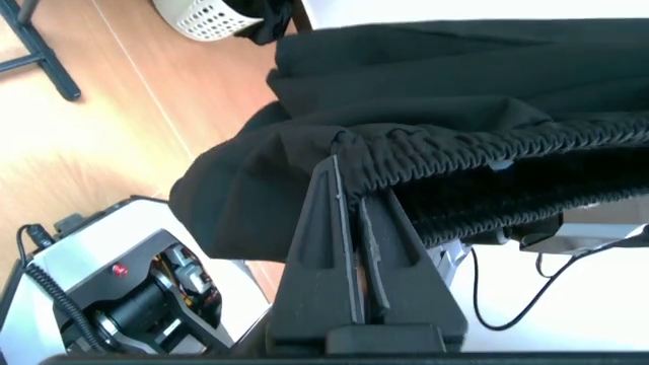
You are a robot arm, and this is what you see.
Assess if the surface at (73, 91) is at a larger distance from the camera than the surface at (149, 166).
No.
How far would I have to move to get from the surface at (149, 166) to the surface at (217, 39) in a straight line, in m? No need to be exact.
Approximately 0.52 m.
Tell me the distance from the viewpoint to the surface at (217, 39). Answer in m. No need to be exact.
Approximately 1.20 m.
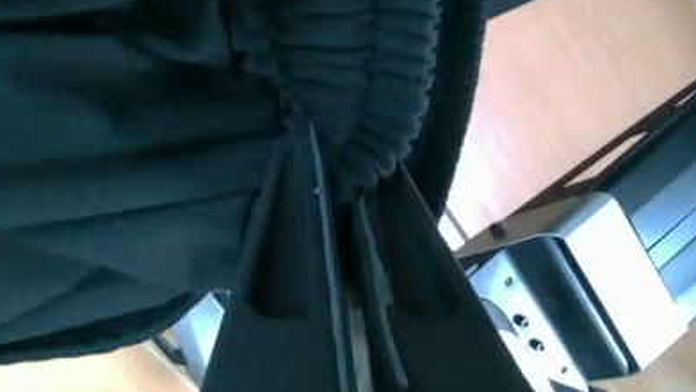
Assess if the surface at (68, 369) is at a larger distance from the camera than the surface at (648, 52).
No.
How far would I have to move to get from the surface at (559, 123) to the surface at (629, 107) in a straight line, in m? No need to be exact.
Approximately 0.22 m.
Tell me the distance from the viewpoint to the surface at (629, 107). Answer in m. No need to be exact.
Approximately 1.63 m.
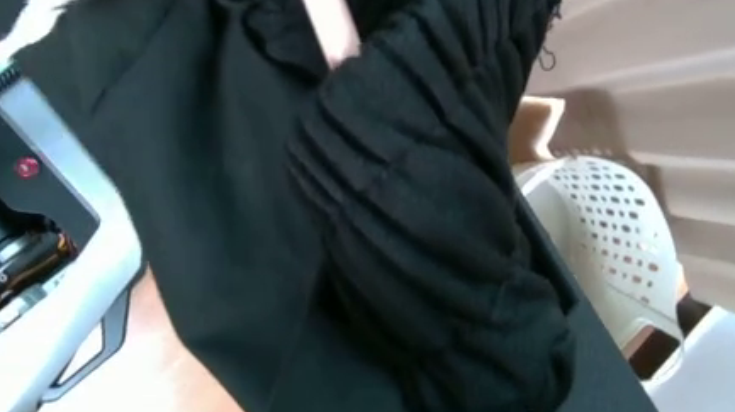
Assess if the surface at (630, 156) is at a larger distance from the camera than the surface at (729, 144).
Yes.
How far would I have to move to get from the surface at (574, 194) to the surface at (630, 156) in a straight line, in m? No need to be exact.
Approximately 0.16 m.
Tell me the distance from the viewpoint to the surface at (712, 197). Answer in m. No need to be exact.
Approximately 1.02 m.
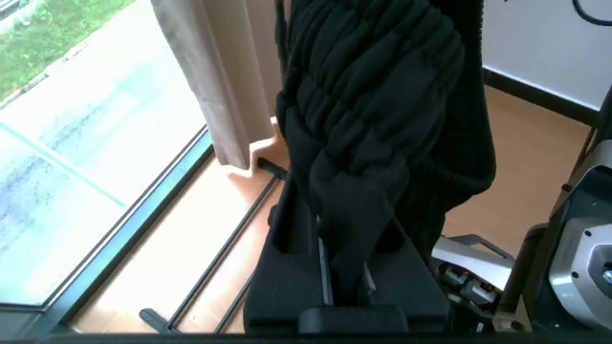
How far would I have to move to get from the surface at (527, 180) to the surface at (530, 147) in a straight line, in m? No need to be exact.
Approximately 0.18 m.
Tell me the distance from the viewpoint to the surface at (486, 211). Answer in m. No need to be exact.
Approximately 1.42 m.
